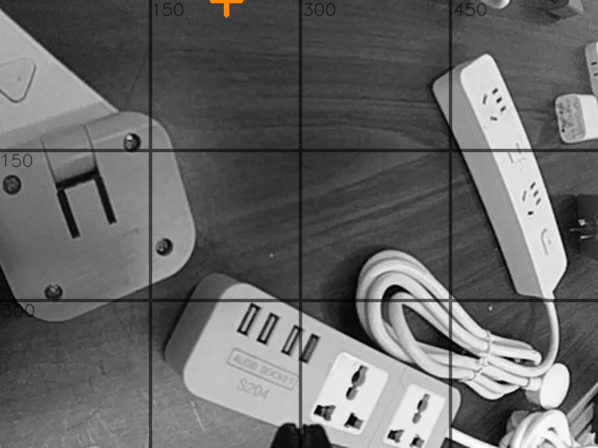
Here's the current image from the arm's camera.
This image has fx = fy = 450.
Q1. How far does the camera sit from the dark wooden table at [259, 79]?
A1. 207 mm.

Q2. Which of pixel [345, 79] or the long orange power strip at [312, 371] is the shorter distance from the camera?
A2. The long orange power strip at [312, 371].

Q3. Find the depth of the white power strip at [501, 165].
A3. 257 mm.

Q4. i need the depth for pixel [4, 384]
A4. 149 mm.

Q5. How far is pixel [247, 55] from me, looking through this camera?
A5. 204 mm.

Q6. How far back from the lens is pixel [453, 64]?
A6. 278 mm.

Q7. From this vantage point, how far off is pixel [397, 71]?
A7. 252 mm.

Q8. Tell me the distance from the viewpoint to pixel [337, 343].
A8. 191 mm.

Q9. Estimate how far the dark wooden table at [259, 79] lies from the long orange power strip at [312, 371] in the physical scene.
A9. 137 mm.

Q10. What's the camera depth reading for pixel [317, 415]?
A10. 186 mm.

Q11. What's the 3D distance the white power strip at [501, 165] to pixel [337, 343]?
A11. 154 mm.

